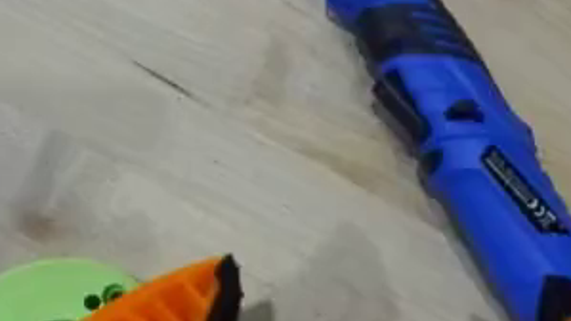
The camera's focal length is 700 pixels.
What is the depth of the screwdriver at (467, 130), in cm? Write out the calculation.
Physical size ≈ 4.7 cm
Opposite edges: (418, 162), (508, 105)
Size in pixels = √((508 - 418)² + (162 - 105)²) = 107 px
Depth = focal length · physical size / size in pixels = 700 · 4.7 / 107 = 30.7 cm
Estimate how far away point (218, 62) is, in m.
0.327
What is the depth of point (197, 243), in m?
0.309
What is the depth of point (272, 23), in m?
0.336
